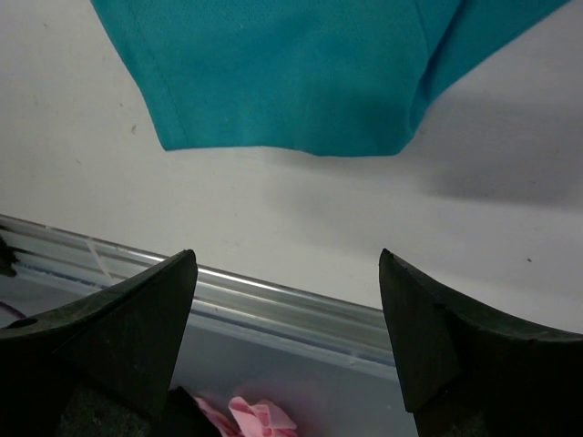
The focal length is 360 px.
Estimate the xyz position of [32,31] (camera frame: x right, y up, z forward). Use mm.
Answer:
(-126, 87, 167)

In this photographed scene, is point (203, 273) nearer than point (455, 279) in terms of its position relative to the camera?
No

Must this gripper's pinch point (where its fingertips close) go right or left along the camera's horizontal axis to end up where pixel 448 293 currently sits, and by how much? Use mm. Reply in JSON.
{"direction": "right", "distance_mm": 46}

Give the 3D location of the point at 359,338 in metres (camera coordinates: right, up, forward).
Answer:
(0.047, -0.094, 0.277)

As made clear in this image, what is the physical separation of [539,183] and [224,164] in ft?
0.494

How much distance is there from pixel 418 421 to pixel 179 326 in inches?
3.32

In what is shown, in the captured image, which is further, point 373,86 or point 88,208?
point 88,208

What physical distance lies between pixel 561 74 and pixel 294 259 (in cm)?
16.4

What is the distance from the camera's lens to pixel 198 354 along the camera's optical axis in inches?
15.07

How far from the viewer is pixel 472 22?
118 mm

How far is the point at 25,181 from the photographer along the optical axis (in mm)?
252

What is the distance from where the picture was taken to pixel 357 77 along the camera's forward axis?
134mm

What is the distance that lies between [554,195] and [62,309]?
0.615 feet

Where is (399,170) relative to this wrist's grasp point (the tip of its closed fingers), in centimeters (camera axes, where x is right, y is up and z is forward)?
(5.3, 4.0, 1.9)

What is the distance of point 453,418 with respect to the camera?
7.8 centimetres

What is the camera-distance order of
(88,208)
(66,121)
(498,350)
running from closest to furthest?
(498,350) → (66,121) → (88,208)

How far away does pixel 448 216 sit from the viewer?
0.179 m

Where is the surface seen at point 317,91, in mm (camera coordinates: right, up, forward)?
(8, 51, 146)

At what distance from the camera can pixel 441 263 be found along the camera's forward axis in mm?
202

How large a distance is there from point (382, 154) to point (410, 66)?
36 millimetres

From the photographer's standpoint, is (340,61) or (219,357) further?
(219,357)

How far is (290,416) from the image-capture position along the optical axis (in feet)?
1.440

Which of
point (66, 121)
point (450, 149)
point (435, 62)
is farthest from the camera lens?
point (66, 121)

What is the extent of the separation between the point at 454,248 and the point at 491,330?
131 mm

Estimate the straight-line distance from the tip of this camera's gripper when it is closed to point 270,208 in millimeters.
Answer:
64

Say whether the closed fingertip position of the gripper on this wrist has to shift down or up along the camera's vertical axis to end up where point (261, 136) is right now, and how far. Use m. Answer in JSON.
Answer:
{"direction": "up", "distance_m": 0.057}

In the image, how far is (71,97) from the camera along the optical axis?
0.619 ft
